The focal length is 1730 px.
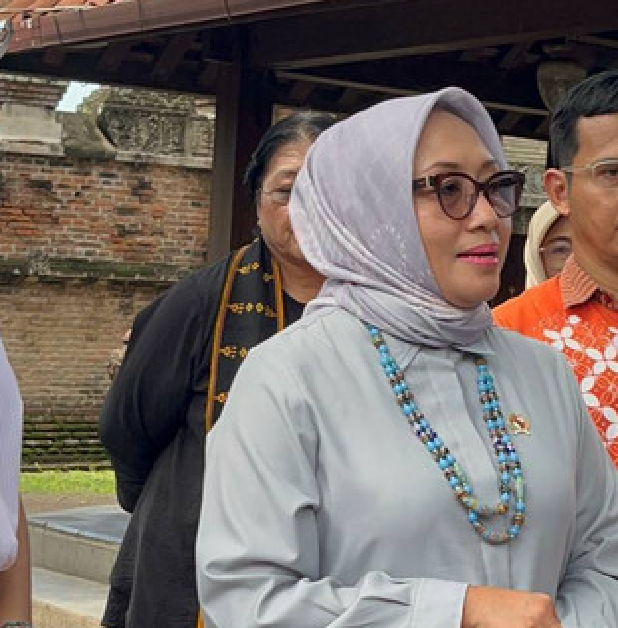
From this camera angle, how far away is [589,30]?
7343 mm

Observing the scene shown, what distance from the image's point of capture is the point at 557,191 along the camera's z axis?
3.52 m

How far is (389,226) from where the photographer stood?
262 cm

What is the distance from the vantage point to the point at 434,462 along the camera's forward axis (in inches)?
99.7

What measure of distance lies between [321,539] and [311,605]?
147 mm

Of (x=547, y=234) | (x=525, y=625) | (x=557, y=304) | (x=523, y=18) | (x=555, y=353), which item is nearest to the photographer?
(x=525, y=625)

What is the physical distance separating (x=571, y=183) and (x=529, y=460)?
0.96m

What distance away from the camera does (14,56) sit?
10151mm

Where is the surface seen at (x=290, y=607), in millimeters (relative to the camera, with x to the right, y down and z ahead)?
(-27, 409, 2412)

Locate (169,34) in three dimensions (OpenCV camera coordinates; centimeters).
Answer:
(-72, -145, 914)

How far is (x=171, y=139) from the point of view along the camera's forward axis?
857 inches

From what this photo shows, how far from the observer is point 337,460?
99.4 inches

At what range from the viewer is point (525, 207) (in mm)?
17467

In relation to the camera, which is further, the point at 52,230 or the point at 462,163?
the point at 52,230

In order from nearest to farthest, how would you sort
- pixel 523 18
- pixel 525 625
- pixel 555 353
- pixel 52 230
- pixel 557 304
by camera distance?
pixel 525 625 < pixel 555 353 < pixel 557 304 < pixel 523 18 < pixel 52 230

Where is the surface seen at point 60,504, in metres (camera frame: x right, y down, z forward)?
(-2.09, 1.60, 14.65)

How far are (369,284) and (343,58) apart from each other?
20.5 ft

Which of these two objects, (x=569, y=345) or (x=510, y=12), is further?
(x=510, y=12)

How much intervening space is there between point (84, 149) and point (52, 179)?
1.73 feet

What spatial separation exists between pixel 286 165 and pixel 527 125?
6989 millimetres

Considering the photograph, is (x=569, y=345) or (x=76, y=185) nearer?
(x=569, y=345)

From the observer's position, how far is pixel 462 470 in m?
2.53

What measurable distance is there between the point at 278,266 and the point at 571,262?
96 cm
